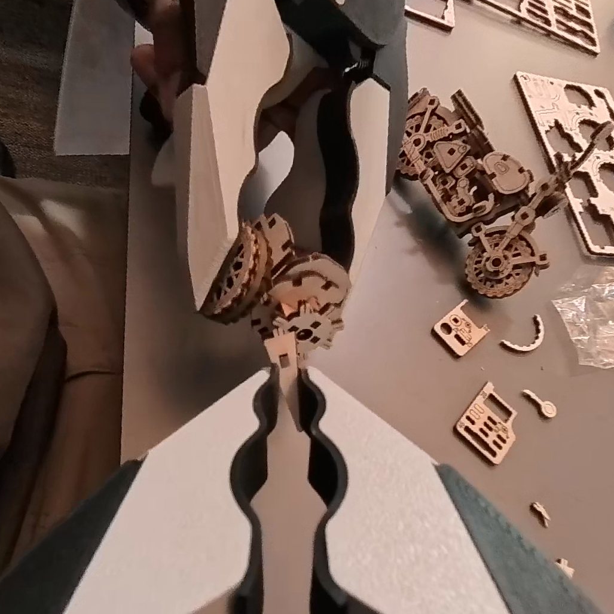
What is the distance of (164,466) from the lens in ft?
0.289

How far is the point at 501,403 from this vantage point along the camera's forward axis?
0.250 meters

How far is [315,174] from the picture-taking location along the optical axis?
215 millimetres

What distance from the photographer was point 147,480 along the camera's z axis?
0.275 feet

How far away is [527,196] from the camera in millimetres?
277

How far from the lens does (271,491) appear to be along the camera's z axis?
19.1 centimetres

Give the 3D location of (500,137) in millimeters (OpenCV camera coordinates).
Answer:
(132, -108, 373)

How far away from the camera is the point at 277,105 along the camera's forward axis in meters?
0.235

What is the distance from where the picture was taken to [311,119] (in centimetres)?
21.8

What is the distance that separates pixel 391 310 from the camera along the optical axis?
264 millimetres
